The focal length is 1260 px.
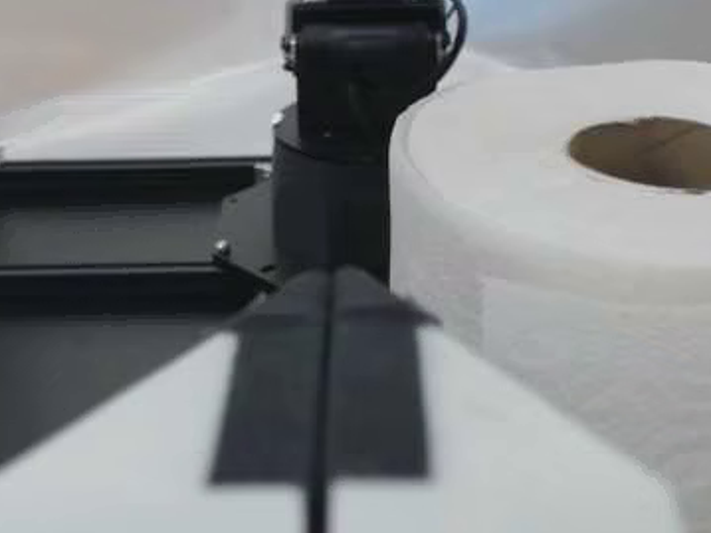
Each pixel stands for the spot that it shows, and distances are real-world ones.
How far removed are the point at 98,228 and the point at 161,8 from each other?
19.7cm

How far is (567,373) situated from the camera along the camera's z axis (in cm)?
27.2

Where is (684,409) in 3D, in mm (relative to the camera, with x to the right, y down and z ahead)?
(69, 30, 267)

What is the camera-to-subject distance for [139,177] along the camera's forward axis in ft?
3.235

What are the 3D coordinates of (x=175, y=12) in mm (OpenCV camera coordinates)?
(-143, -202, 1008)

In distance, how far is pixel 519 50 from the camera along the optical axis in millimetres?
1044

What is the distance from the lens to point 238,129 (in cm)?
105.5

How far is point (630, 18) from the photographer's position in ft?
3.355

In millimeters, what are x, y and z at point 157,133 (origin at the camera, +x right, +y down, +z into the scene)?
(-165, -111, 1053)

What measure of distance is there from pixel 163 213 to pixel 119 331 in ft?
0.626

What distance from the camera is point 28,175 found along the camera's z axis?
0.982m

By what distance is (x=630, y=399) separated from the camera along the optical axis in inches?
10.59

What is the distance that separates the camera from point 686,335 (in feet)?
0.851

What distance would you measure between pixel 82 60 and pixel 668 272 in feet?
2.729

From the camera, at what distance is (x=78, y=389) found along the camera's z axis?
2.347ft
